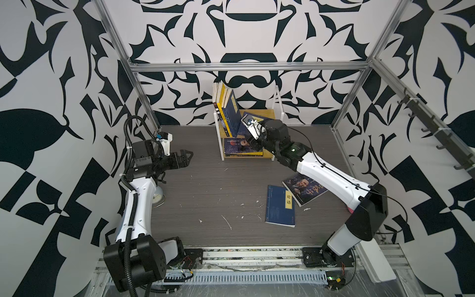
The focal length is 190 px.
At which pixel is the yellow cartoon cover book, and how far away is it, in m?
(223, 113), 0.793 m
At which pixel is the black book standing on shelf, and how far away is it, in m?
(217, 109), 0.772 m
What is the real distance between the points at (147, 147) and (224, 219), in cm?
47.5
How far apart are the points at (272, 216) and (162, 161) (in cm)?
53.6
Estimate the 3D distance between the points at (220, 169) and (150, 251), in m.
0.659
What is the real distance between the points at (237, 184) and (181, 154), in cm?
36.6
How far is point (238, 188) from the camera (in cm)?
95.6
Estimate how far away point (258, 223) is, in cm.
85.1
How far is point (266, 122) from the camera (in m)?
0.606
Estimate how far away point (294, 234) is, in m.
0.823
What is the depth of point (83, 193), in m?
0.682
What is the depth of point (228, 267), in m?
0.742
